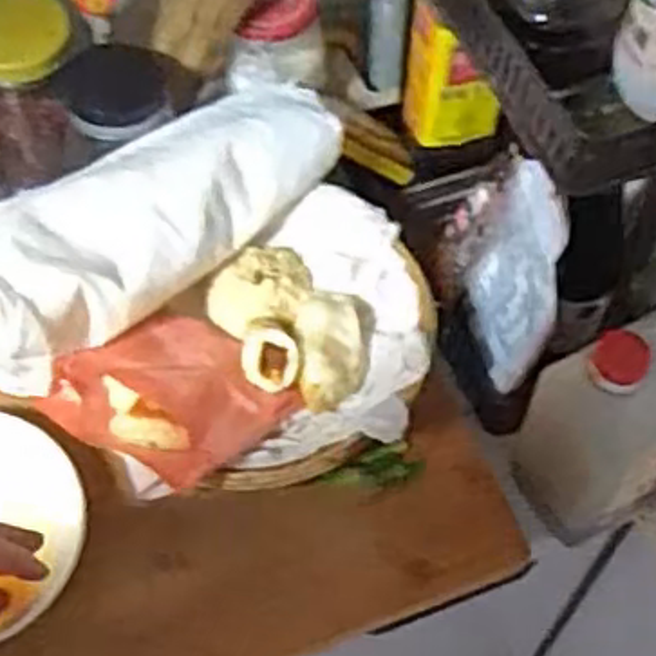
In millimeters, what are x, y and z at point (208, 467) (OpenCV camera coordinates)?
(-81, 96, 711)

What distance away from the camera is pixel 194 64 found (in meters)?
0.929

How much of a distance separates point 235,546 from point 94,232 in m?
0.251

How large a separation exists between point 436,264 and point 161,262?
0.914 ft

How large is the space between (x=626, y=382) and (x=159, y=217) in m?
0.351

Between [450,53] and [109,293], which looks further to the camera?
[450,53]

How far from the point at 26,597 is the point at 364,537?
246mm

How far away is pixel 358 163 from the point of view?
38.44 inches

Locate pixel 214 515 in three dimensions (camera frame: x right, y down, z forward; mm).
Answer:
(-85, 142, 777)

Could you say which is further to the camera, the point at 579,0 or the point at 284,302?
the point at 284,302

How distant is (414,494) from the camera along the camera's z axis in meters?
0.796

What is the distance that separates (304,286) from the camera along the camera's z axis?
836 millimetres

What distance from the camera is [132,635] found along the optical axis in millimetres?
736

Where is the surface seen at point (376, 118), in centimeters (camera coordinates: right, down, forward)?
(4.8, -19.6, 102.7)

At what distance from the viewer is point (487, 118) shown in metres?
0.979

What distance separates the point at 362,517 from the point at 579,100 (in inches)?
13.10

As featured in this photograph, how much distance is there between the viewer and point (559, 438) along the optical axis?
71.4cm

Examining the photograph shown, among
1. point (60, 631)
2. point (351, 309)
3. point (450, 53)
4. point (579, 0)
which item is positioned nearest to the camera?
point (579, 0)

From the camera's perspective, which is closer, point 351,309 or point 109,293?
point 109,293

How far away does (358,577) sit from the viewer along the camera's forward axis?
753mm

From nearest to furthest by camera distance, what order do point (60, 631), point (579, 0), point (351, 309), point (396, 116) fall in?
point (579, 0) → point (60, 631) → point (351, 309) → point (396, 116)

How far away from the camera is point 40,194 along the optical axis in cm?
82.0

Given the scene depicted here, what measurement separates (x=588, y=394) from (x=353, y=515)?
0.677 ft
